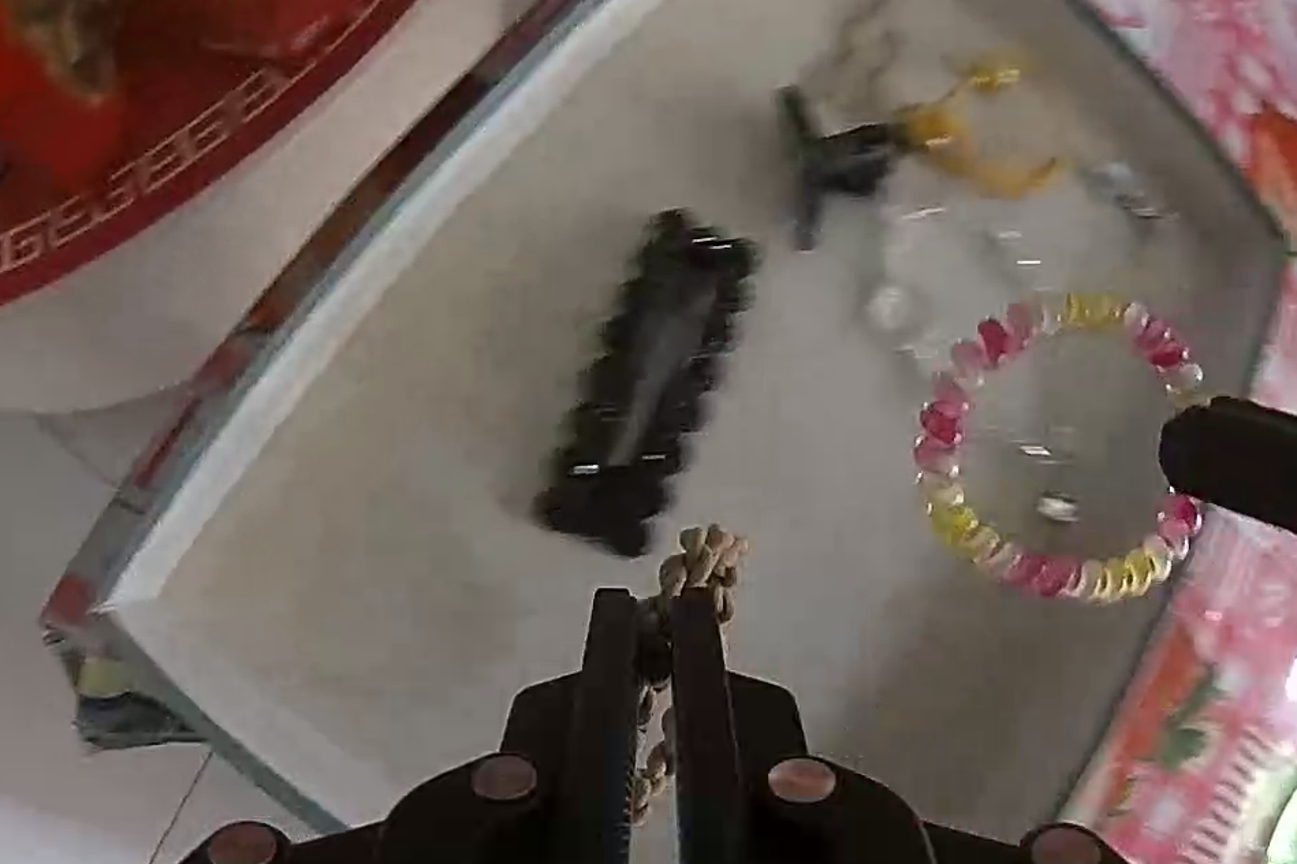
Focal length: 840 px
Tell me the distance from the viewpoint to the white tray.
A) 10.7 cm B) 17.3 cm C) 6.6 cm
B) 17.3 cm
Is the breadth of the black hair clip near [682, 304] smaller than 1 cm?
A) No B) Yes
A) No
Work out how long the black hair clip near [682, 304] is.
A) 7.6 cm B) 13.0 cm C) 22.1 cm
A) 7.6 cm
